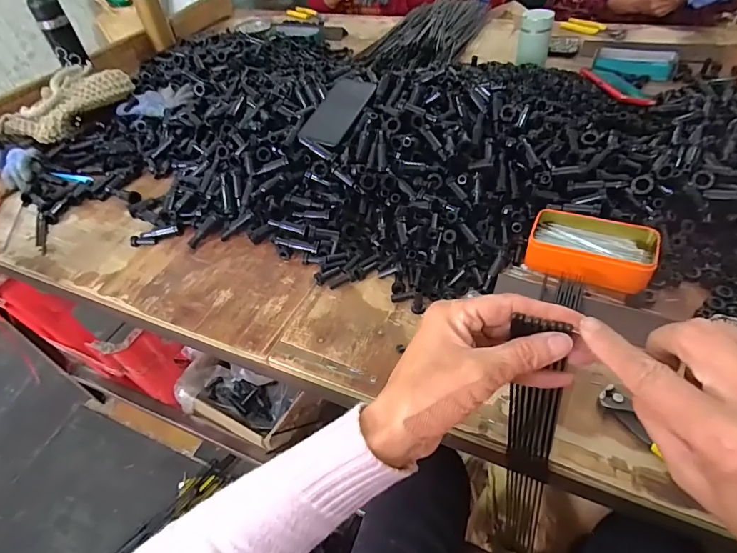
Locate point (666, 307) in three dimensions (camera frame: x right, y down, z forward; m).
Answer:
(0.347, 0.036, 0.515)

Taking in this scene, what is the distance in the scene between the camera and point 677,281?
53.0 centimetres

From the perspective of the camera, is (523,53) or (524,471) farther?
(523,53)

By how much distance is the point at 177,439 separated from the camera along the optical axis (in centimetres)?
119.4

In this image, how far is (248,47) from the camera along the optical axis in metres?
0.97

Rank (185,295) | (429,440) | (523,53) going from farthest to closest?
(523,53) → (185,295) → (429,440)

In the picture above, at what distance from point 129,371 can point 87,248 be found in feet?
1.38

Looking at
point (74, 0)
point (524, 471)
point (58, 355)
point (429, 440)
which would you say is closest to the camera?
point (429, 440)

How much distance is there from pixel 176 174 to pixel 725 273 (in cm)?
83.8

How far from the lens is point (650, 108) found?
75.8cm

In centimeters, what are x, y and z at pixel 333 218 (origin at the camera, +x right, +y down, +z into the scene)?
(-5.1, -8.6, 64.3)

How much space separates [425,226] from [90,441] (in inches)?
49.26

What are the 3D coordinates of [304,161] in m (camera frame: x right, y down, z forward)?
(-0.100, -0.178, 0.679)

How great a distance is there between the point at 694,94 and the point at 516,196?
1.372 ft

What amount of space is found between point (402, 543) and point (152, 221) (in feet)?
1.96

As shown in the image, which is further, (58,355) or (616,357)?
(58,355)

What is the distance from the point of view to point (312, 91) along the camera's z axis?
74.1 centimetres

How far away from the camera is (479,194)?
0.62 metres

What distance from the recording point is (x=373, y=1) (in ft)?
4.55

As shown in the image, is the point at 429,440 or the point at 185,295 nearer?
the point at 429,440

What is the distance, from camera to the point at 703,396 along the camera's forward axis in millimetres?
197

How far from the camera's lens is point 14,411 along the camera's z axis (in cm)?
133.6

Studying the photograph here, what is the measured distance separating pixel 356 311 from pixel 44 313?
2.955 ft
